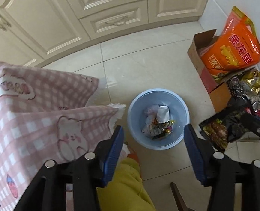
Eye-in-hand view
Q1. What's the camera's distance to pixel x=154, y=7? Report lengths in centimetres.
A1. 69.3

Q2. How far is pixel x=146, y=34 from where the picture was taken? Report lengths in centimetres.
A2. 90.5

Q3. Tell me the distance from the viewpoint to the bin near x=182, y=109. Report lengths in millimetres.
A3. 570

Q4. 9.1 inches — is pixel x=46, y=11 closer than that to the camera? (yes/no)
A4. no

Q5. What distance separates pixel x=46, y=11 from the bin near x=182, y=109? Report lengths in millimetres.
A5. 836

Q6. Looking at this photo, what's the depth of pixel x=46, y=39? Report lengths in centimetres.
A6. 72.4

